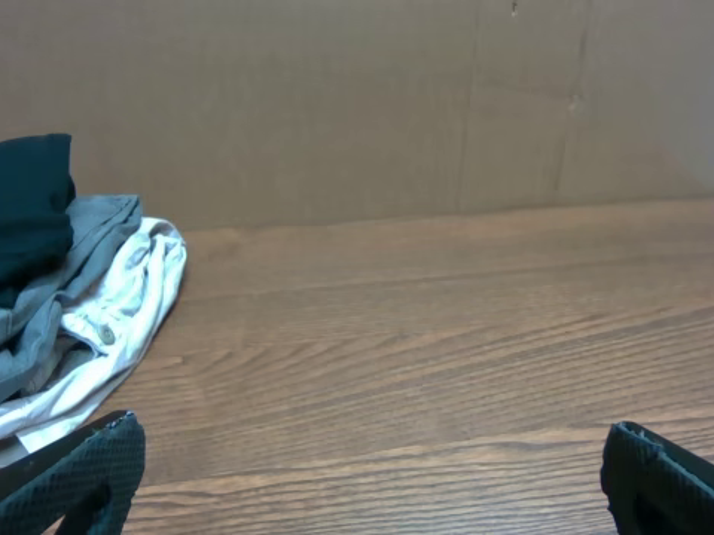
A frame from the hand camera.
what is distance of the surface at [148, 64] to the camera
Close to 51.0 centimeters.
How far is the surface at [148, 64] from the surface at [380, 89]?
24.9 centimeters
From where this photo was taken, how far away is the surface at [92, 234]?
It's roughly 40.2 centimeters from the lens.
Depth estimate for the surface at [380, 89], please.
The surface at [380, 89] sits about 55.7 centimeters away.
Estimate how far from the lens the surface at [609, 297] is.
Approximately 45.7 centimeters.
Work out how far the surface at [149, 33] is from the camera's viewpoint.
I'd estimate 49.6 centimeters.
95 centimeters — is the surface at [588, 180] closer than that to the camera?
Yes
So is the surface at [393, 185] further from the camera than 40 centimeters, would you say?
Yes
